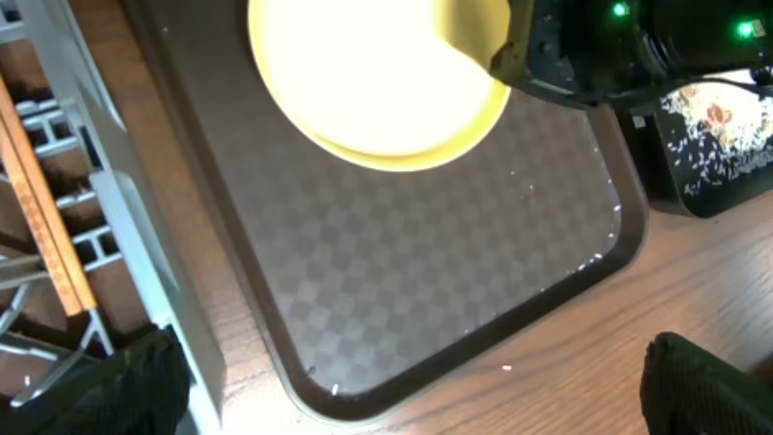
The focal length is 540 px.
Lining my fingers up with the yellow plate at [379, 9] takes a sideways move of 1.9 cm left.
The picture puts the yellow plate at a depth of 36.7 cm.
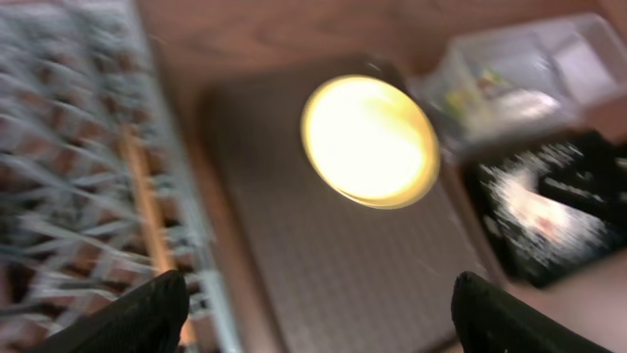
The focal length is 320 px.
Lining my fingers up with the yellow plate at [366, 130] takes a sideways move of 7.1 cm right.
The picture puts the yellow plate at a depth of 44.3 cm.
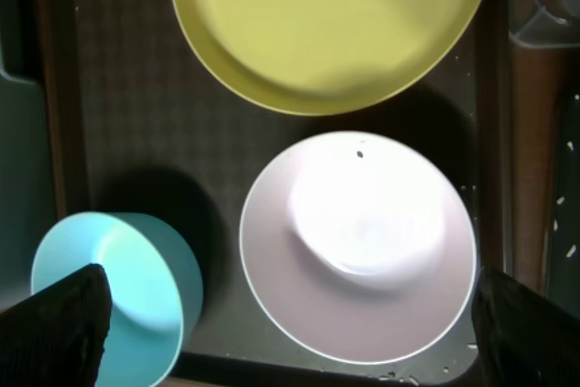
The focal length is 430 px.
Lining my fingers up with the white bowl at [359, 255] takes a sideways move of 4.3 cm right.
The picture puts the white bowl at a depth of 26.0 cm.
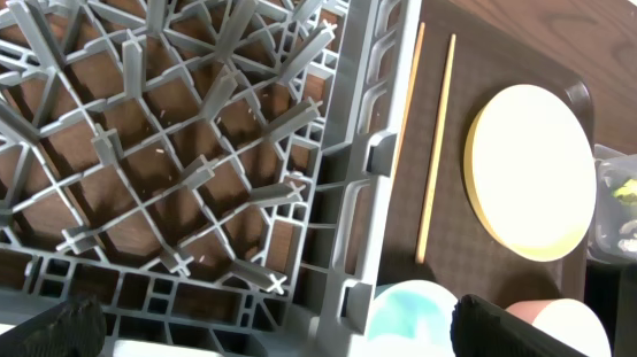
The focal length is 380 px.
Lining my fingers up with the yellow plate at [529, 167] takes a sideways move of 28.3 cm right.
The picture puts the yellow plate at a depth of 40.8 cm.
